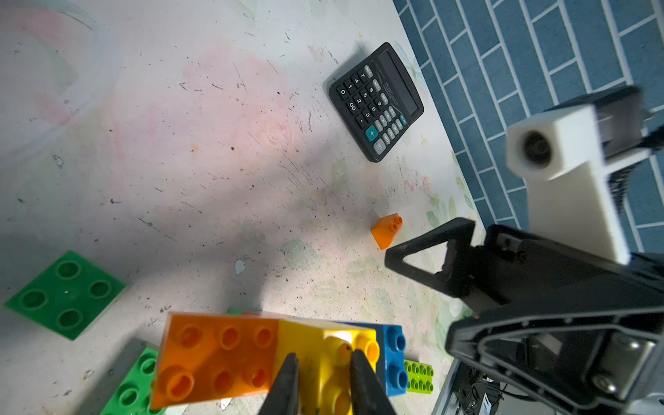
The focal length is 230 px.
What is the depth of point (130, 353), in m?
0.155
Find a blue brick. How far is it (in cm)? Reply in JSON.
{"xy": [513, 22], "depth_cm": 44.2}
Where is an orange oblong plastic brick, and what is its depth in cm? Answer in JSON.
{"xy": [386, 229], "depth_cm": 30.5}
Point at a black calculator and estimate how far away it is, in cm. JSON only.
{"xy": [374, 95], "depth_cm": 34.3}
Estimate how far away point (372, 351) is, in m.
0.098
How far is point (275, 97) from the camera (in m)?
0.264
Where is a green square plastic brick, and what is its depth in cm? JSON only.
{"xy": [67, 296], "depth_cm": 11.7}
